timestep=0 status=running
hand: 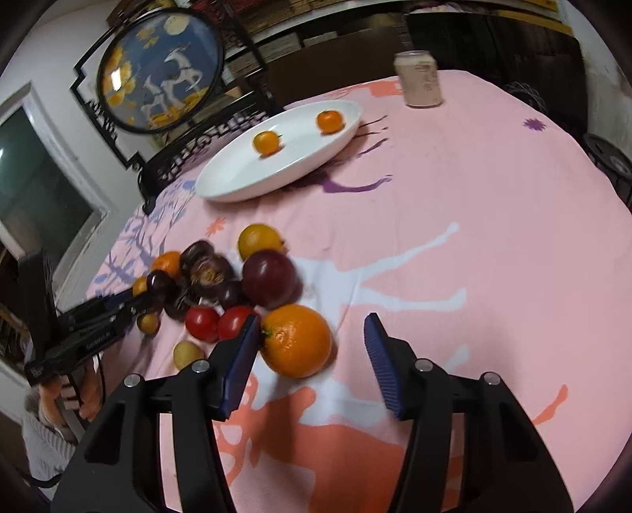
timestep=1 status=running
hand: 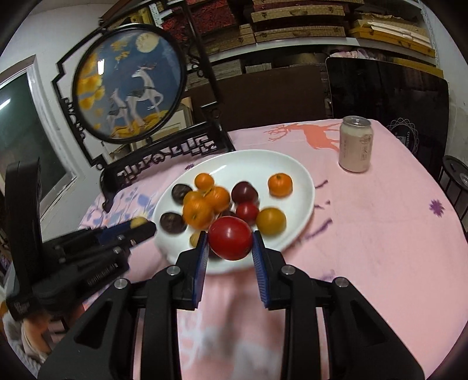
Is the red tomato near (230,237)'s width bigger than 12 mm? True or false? true
